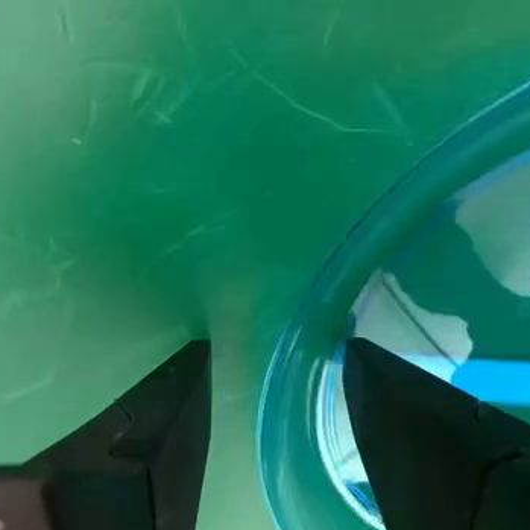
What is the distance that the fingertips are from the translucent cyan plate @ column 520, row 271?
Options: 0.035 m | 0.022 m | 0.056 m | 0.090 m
0.056 m
